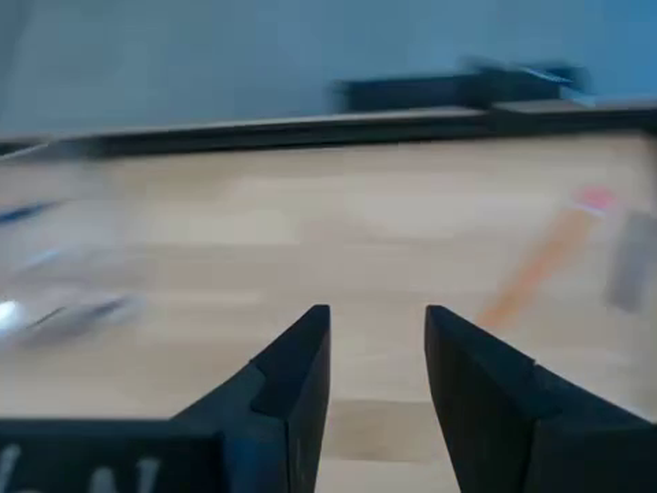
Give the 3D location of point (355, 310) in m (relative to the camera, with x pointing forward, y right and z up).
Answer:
(0.413, 0.025, -0.059)

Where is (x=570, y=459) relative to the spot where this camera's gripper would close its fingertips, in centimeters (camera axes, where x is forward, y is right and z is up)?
(-5.6, 1.5, -0.8)

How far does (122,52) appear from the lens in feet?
5.007

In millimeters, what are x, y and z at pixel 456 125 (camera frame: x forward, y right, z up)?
(430, 125, 118)

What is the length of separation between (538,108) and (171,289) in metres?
0.398

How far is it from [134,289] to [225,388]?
446 mm

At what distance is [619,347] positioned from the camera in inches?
14.00

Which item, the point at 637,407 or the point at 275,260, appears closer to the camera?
the point at 637,407

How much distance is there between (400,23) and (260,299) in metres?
1.158

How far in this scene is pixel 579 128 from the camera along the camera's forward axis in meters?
0.406

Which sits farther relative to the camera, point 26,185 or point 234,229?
point 26,185

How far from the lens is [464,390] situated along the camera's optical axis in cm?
8.5

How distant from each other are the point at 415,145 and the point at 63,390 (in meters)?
0.432

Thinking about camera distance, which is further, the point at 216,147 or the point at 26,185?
the point at 26,185

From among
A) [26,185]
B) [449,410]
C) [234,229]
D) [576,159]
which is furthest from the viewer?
[26,185]

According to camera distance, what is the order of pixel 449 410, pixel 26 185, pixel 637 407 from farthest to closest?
1. pixel 26 185
2. pixel 637 407
3. pixel 449 410

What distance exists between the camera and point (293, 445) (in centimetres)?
6.2

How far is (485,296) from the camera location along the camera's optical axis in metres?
0.390

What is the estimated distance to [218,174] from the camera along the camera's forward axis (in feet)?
1.588

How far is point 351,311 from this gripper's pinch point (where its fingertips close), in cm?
30.7

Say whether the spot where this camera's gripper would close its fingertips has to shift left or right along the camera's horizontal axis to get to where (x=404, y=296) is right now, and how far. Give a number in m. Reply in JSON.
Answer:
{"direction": "right", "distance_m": 0.056}

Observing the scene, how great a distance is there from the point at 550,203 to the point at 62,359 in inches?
19.94

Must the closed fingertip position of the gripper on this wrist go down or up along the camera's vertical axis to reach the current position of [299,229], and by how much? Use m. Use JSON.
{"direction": "up", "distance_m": 0.035}

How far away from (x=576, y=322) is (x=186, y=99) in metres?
1.326

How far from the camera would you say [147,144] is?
503mm

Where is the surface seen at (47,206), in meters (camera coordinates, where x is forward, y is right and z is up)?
(0.524, -0.327, 0.047)

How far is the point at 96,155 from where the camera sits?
0.523 metres
